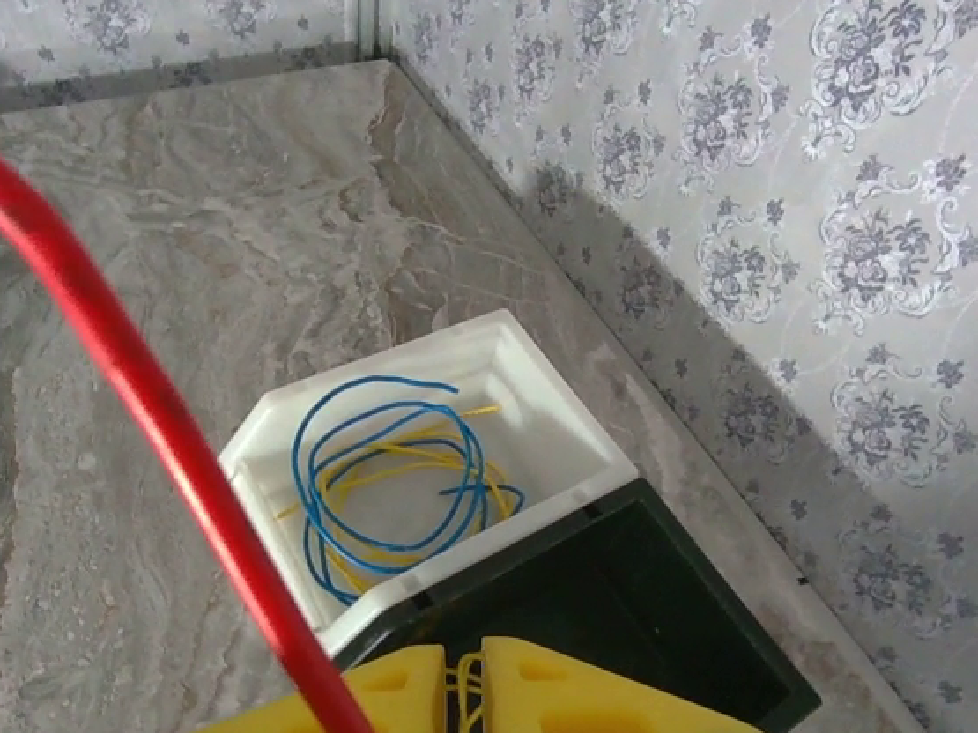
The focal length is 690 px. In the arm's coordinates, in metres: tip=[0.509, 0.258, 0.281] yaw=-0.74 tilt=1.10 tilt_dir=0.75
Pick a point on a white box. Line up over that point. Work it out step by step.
White box: pixel (552, 450)
Spot straight below the gripper: below the image
Offset right in the image ~ 0.081 m
Offset up in the image ~ 0.182 m
Image right, in the arm's axes = (cos(yaw), sin(yaw)) = (cos(-0.74), sin(-0.74)) = (0.738, -0.674)
Image up, in the arm's axes = (-sin(yaw), cos(yaw)) = (0.674, 0.738)
Move = offset right * image right + offset up * image up = 0.081 * (0.738, -0.674) + 0.182 * (0.674, 0.738) = (0.182, 0.080) m
Target = tip + move = (0.509, 0.258) + (0.182, 0.080) = (0.691, 0.338) m
Length of the move = sqrt(0.182**2 + 0.080**2) = 0.199 m
Lined up before the move (within 0.02 m)? 0.199 >= 0.02, so no
